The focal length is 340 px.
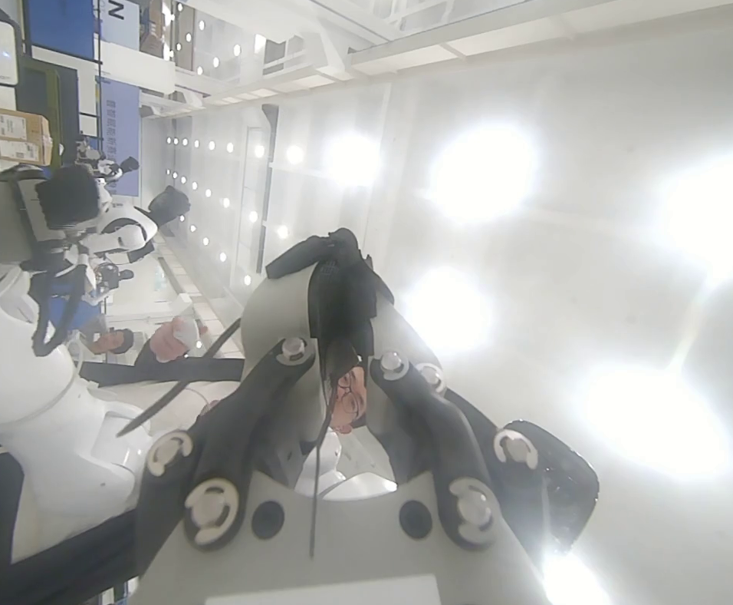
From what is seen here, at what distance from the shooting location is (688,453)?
177.5 cm

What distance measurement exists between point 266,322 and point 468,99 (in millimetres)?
3302

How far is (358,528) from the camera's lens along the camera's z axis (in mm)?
71

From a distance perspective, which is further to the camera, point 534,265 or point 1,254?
point 534,265

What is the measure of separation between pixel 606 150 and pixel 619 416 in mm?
1588

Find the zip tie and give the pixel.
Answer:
(314, 486)

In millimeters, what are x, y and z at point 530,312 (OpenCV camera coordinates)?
(1234, 51, 2670)

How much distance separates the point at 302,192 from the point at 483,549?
17.569 feet

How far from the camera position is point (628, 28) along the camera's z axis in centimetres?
187.5

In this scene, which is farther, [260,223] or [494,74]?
[260,223]

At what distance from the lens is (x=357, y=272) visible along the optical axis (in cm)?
13.8

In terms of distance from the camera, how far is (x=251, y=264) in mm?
6295

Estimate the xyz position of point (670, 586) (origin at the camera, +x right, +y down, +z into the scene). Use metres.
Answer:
(1.724, 1.599, 2.187)

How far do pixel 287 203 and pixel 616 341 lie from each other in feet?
15.330

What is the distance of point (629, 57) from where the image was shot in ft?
6.607

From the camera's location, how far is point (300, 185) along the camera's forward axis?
502.0 cm

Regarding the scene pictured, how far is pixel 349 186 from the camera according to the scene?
3.947 meters

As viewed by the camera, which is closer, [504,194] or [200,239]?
[504,194]
